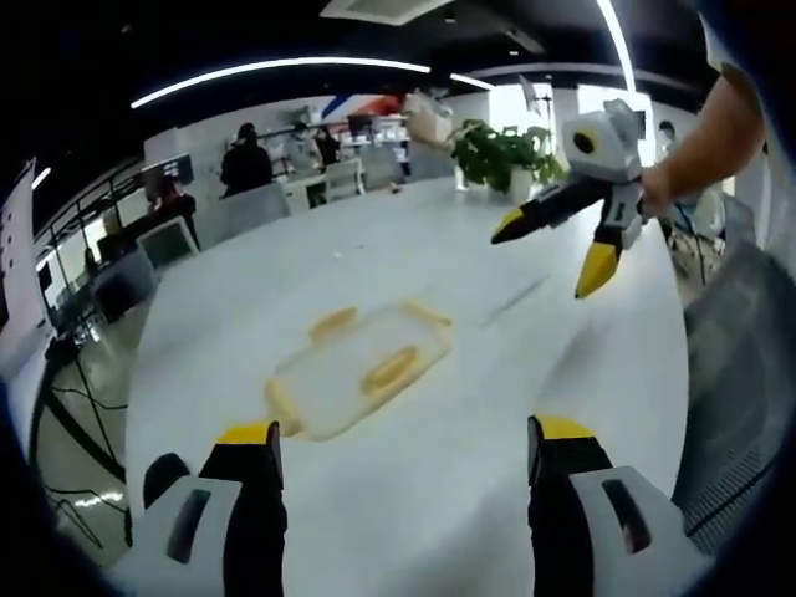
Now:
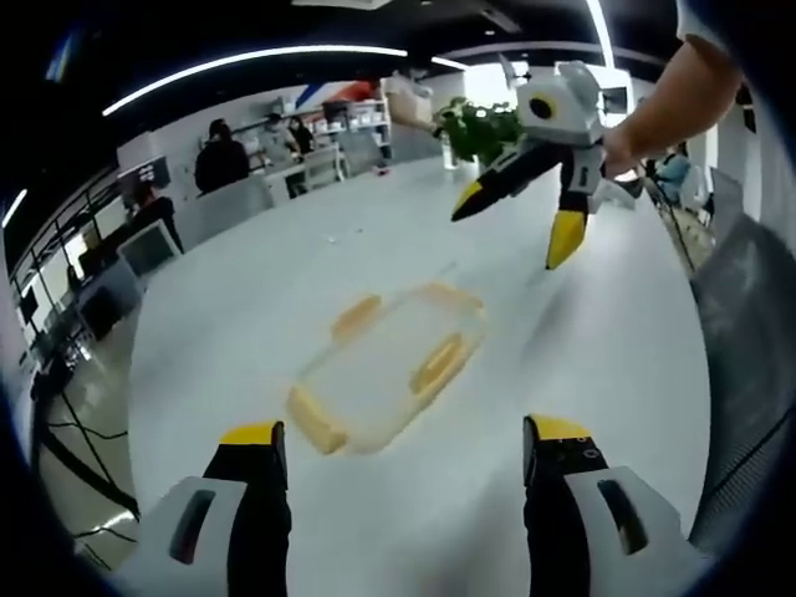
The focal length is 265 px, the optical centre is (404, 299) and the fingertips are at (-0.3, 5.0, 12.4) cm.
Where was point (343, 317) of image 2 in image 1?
[320, 324]
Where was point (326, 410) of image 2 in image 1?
[292, 402]
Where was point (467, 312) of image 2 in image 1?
[434, 329]
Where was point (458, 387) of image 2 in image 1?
[409, 395]
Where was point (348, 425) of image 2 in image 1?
[308, 417]
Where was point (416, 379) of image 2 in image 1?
[366, 383]
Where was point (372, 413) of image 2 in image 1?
[330, 408]
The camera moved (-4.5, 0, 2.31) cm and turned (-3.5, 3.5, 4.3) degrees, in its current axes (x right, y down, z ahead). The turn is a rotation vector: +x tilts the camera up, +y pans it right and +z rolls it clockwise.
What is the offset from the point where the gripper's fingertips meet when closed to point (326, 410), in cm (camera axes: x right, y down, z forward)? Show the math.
Match in image 1: (292, 402)
Lens distortion: too large to triangulate
Depth ~ 19.3 cm
Right of the camera ~ -6.3 cm
Down from the camera ~ 8.9 cm
Offset = (right, down, depth) - fingertips = (-6.3, 8.9, 19.3) - (-0.3, 5.0, 12.4) = (-6.0, 3.9, 6.9) cm
Would closing now pinch that exact spot? no
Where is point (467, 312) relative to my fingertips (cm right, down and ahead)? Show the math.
Match in image 1: (434, 329)
Lens distortion: small
With the camera's turn undone = (434, 329) rotated by (3.5, -3.5, -4.3) degrees = (419, 311)
Disparity in x = 419 - 467 = -48 px
Pixels from centre = 419 - 404 = 15 px
Depth = (focal length * move right - pixels from centre * move ahead) / disparity = (265 * (-4.5) - 15 * 2.31) / (-48) = (-1192.5 - 34.65) / (-48) = -1227.15 / (-48) = 25.6 cm
Right of the camera = (x - centre x) * depth / focal length = (467 - 404) * 25.6 / 265 = 6.1 cm
Down from the camera = (y - centre y) * depth / focal length = (312 - 299) * 25.6 / 265 = 1.3 cm
Offset = (right, down, depth) - fingertips = (6.1, 1.3, 25.6) - (-0.3, 5.0, 12.4) = (6.4, -3.7, 13.2) cm
Would closing now pinch that exact spot? no
